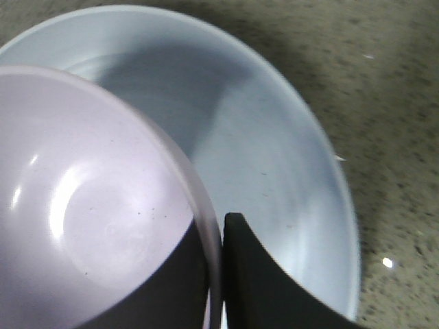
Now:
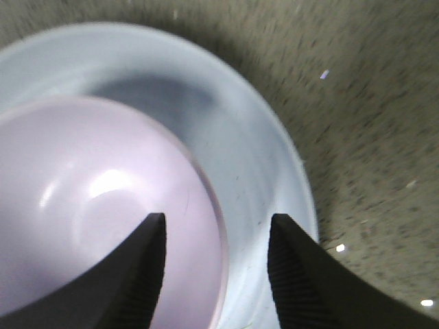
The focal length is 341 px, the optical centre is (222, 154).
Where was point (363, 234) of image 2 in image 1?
[417, 248]
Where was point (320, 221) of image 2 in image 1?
[364, 229]
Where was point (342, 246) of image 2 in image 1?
[390, 260]
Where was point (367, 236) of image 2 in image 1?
[422, 251]
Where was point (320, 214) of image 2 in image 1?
[364, 221]
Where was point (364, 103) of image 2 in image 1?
[419, 91]
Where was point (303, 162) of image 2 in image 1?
[341, 160]
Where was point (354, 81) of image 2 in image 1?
[406, 66]
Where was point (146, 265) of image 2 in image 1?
on the gripper
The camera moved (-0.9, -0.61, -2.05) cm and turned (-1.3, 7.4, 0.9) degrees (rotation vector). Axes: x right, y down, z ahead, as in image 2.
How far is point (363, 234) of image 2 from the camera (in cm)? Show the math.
Match in image 1: (417, 248)
Lens distortion: small
Corrected for the turn = (417, 248) rotated by (1.3, -7.4, -0.9) degrees = (363, 232)
Shift in y = 232 - 234 = -2 px, too small to triangulate
Depth by eye: about 18.9 cm
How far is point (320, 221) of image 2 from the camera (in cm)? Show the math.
Match in image 1: (364, 229)
Lens distortion: small
Corrected for the turn = (364, 229) rotated by (1.3, -7.4, -0.9) degrees = (315, 216)
Shift in x = 315 - 320 = -5 px, too small to triangulate
Depth by eye: about 19.1 cm
